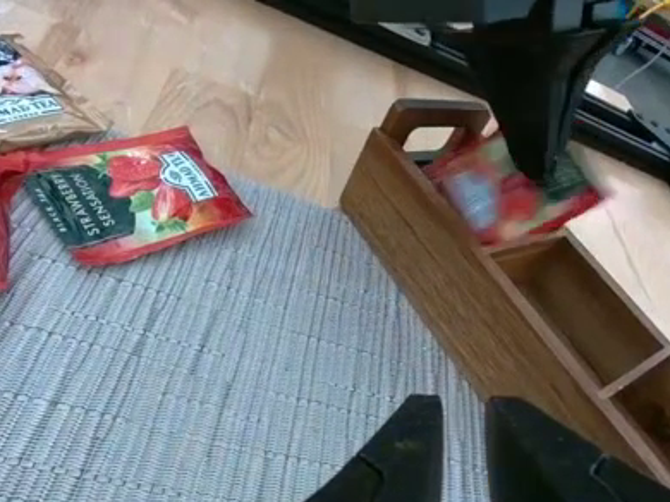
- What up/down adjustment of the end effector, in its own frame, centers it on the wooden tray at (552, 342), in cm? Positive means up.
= -3.3
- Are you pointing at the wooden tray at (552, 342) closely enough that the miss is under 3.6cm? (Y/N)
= N
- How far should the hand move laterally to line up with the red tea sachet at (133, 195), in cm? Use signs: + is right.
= -12.4
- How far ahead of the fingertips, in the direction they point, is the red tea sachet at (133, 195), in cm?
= 13.2
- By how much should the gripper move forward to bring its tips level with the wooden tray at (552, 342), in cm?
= 10.6
